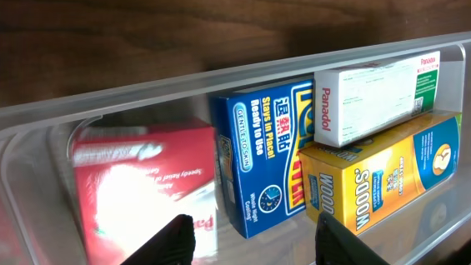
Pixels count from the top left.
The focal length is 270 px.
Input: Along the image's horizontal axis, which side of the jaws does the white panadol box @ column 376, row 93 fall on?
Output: right
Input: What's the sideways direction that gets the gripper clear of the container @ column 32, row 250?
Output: right
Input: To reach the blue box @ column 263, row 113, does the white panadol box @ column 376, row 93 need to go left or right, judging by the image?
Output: left
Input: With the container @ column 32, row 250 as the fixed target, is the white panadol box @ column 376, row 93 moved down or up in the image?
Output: down
